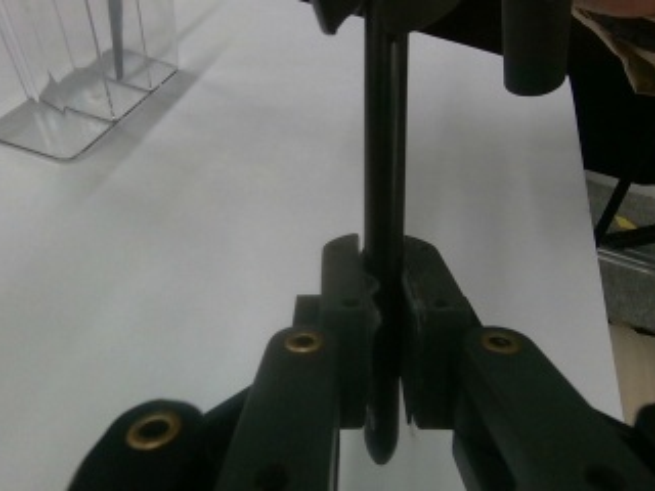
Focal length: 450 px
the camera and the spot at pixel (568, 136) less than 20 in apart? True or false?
true
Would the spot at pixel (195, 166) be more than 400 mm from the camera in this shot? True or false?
false
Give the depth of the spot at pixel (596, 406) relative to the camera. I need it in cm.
about 20.0 cm
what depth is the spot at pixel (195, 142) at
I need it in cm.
about 27.7 cm
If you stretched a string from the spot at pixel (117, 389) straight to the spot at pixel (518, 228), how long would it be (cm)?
about 23.3 cm
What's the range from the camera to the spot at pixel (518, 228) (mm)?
about 273 mm
